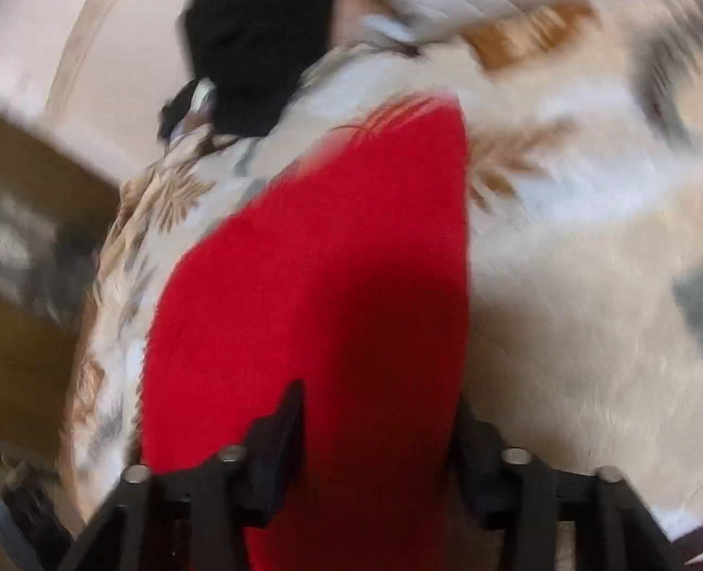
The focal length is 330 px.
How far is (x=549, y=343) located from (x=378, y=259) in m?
0.073

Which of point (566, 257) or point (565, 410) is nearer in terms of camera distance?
point (565, 410)

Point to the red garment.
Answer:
[322, 274]

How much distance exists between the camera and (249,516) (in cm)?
6.5

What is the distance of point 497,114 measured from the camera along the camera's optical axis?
0.549 ft

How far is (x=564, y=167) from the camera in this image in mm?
128

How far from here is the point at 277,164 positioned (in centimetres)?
30.1

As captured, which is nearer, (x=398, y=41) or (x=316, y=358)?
(x=316, y=358)

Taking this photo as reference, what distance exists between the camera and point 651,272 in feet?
0.290

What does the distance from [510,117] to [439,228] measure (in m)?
0.096

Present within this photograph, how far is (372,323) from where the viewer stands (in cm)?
11.7

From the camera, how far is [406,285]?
122mm

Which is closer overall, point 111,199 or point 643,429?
point 643,429

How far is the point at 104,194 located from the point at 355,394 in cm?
131.8

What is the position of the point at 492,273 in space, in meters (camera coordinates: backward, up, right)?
(-0.130, 0.005, 0.058)

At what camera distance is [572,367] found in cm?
9.6

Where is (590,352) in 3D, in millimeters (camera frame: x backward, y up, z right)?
(-94, -23, 84)

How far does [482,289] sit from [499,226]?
0.031m
